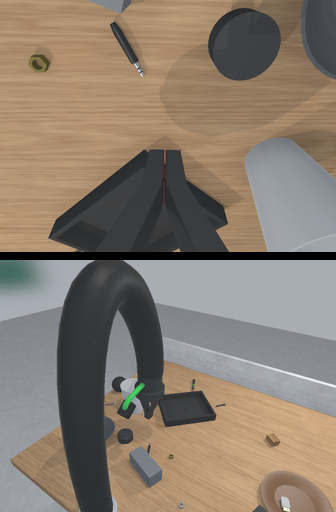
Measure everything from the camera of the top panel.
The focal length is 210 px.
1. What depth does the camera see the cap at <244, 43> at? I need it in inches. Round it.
6 inches
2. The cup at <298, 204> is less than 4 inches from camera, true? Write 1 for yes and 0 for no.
0
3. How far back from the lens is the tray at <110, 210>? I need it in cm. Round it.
30 centimeters
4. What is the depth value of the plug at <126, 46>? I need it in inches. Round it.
7 inches
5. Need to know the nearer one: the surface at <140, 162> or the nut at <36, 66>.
The nut at <36, 66>
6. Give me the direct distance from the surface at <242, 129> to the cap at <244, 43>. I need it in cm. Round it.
10 centimeters
